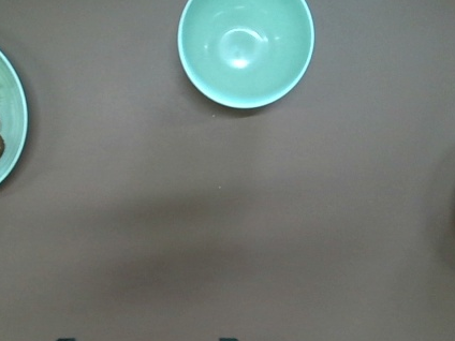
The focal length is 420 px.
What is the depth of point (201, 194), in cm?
48.8
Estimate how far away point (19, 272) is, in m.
0.507
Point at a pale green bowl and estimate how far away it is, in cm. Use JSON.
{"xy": [247, 33], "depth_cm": 44.2}
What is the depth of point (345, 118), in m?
0.472
